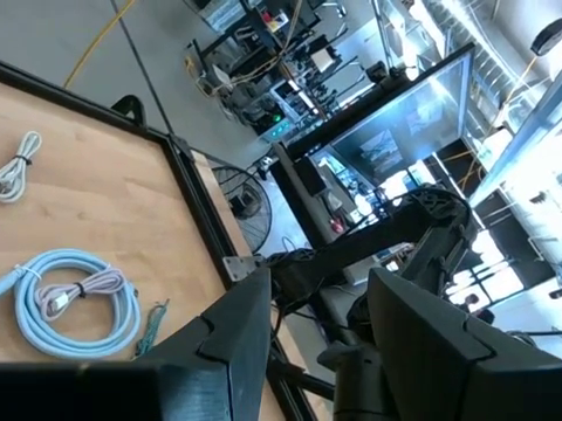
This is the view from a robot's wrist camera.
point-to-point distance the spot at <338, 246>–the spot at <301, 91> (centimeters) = 396
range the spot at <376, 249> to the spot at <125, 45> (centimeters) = 319
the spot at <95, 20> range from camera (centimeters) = 284
